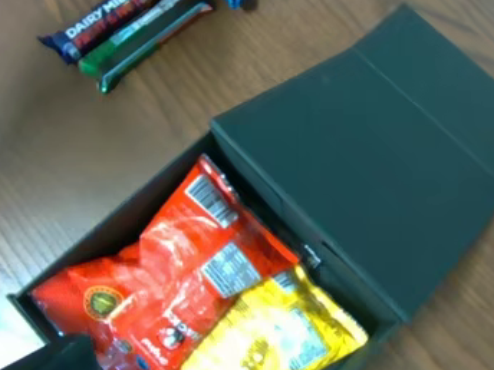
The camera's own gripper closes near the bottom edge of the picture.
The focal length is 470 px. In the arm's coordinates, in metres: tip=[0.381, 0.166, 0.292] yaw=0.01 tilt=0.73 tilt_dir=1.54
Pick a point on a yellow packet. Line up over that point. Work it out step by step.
Yellow packet: pixel (286, 333)
Spot straight below the gripper: (305, 348)
Error right in the image ≈ -0.014 m
Error up in the image ≈ 0.011 m
Image right, in the arm's axes = (cos(yaw), sin(yaw)) = (cos(0.01), sin(0.01)) = (1.000, 0.010)
Image up, in the arm's axes = (-sin(yaw), cos(yaw)) = (-0.010, 1.000)
Move = error right × image right + error up × image up = -0.014 × (1.000, 0.010) + 0.011 × (-0.010, 1.000) = (-0.014, 0.011) m
New position = tip + move = (0.381, 0.166) + (-0.014, 0.011) = (0.367, 0.177) m
Distance to move = √((-0.014)² + 0.011²) = 0.018 m
Lined up before moving (within 0.02 m)? 0.018 < 0.02, so yes
